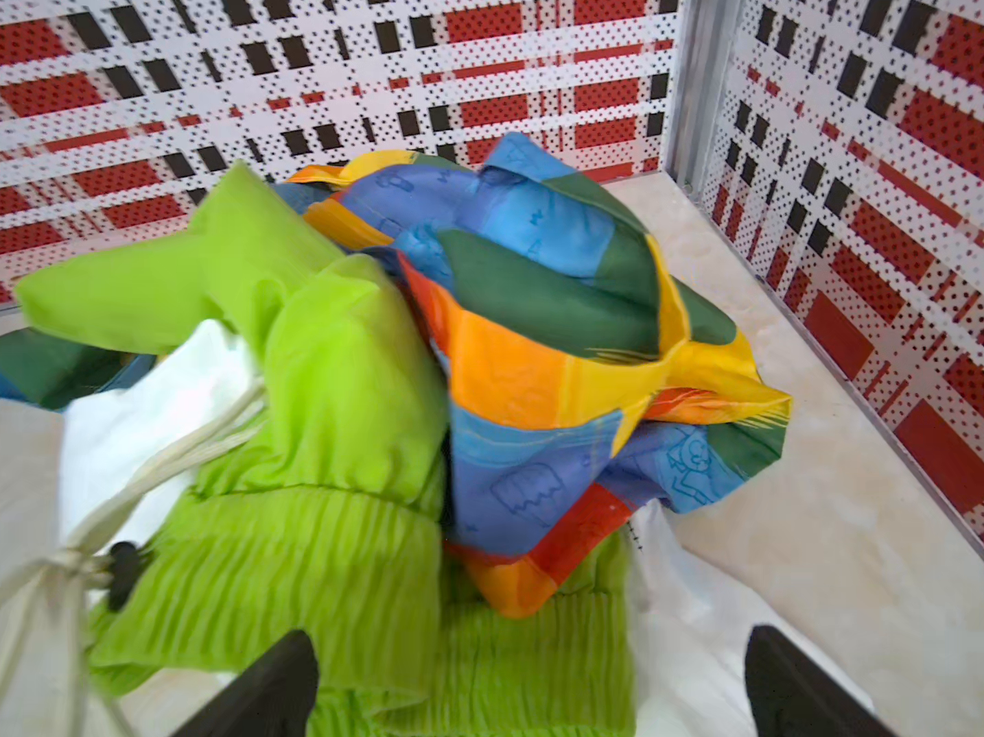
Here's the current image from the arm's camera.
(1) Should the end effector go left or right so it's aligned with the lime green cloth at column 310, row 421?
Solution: Left.
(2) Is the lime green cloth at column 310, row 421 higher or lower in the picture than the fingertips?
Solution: Higher.
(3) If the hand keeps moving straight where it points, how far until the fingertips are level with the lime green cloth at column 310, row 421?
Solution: 66 mm.
